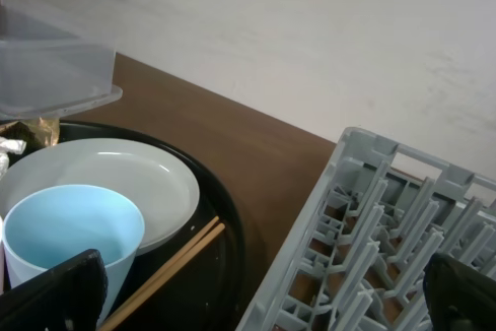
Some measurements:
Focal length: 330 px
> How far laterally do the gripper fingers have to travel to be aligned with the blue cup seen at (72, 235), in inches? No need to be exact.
left 5 inches
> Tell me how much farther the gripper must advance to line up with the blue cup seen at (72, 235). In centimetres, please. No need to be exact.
about 11 centimetres
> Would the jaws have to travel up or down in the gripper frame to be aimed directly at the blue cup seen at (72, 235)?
down
